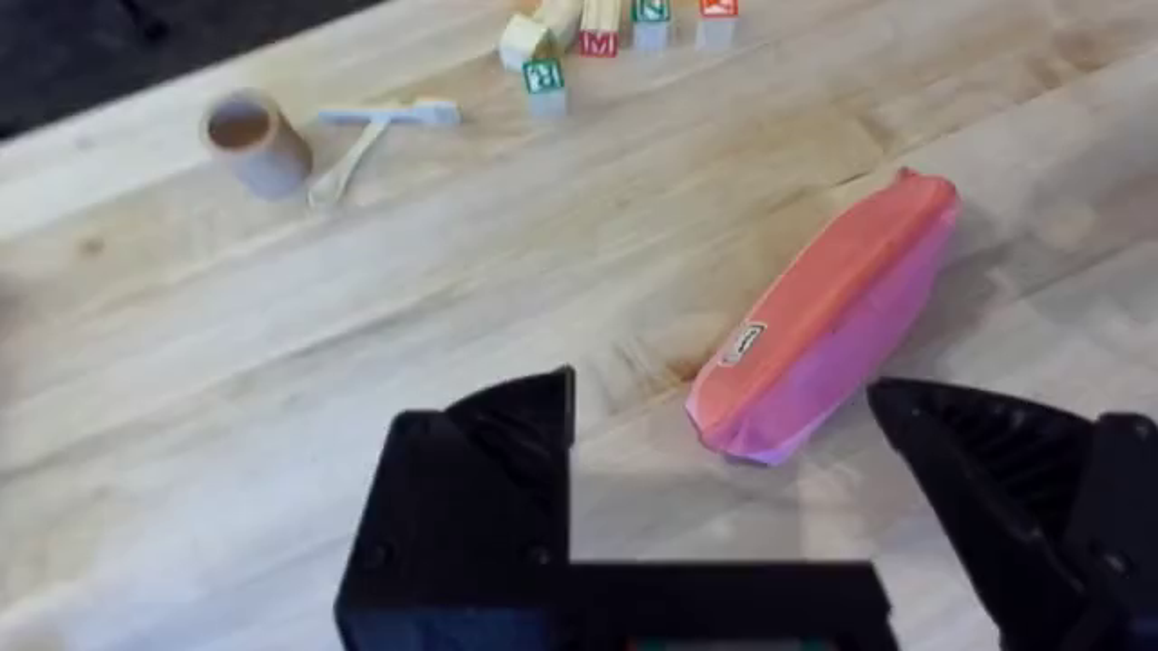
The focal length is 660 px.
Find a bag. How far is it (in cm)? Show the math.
Pixel: (824, 315)
Endpoints: (720, 450), (946, 179)
Apparent span = sqrt((946 - 720)^2 + (450 - 179)^2) = 353 px
Physical span ≈ 22.4 cm
Depth = focal length * physical span / apparent span = 660 * 22.4 / 353 = 41.9 cm
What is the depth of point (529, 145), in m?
0.50
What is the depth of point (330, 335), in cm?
46.9
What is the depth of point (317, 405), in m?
0.46
